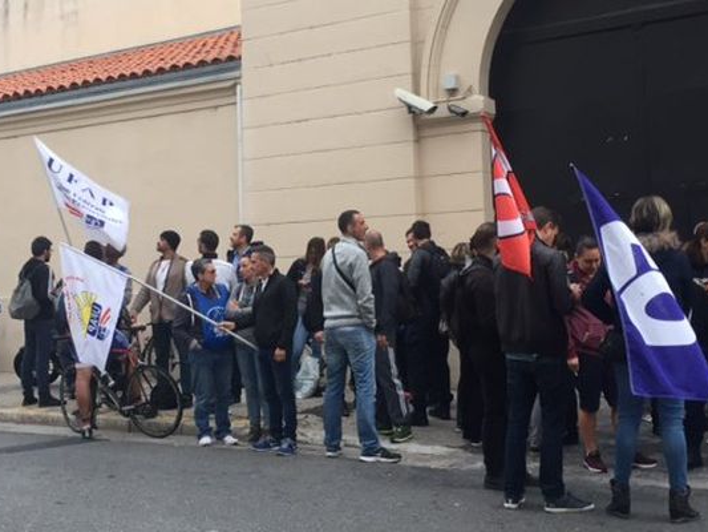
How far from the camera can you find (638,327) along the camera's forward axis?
18.4ft

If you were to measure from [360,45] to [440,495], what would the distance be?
6.38 m

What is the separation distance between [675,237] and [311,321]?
3.22m

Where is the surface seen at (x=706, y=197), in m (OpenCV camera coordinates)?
(3.71, -0.72, 10.01)

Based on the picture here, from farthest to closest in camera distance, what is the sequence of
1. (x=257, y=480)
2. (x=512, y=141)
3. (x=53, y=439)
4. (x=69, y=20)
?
(x=69, y=20) → (x=512, y=141) → (x=53, y=439) → (x=257, y=480)

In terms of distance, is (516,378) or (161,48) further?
(161,48)

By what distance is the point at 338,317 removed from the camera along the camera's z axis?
7.58m

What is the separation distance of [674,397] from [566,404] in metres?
0.71

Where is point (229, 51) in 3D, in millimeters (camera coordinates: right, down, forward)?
(-1752, -3011, 13231)

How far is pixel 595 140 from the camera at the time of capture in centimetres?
1067

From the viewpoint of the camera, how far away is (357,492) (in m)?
6.70

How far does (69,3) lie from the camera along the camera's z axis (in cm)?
1944

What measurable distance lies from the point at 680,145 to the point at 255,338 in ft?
17.1

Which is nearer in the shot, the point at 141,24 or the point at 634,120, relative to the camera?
the point at 634,120

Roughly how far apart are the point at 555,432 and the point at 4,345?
1077cm

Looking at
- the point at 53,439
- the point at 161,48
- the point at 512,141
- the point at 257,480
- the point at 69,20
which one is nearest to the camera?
the point at 257,480

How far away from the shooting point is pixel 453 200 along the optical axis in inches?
431

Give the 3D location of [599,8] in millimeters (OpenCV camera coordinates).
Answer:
(2751, -2878, 10624)

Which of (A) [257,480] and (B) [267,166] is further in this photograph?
(B) [267,166]

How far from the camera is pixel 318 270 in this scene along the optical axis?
27.6 ft

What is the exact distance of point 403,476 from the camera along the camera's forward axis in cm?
723

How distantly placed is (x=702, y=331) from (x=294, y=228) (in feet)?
18.9

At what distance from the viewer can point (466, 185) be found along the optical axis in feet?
35.7
